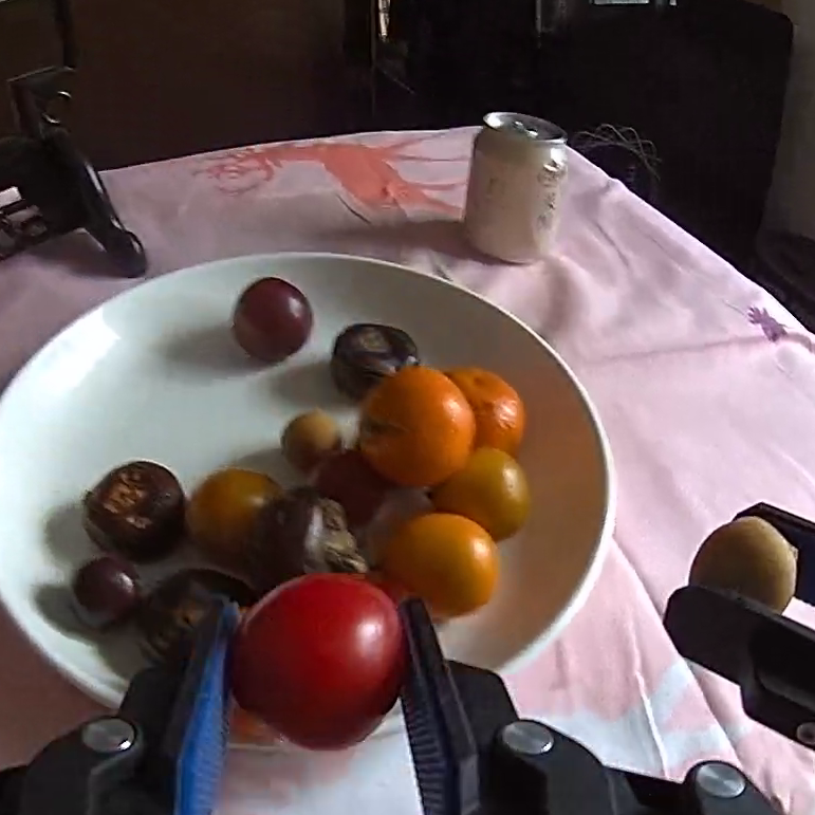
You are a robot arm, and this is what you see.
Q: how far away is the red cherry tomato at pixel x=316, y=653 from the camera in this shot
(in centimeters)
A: 10.0 cm
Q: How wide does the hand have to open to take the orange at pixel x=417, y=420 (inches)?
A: 1.6 in
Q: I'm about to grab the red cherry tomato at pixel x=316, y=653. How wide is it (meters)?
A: 0.029 m
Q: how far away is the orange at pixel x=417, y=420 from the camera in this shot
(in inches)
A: 8.4 in
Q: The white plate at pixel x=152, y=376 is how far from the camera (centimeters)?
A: 30.8 cm
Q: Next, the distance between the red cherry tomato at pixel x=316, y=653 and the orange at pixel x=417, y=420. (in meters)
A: 0.125 m
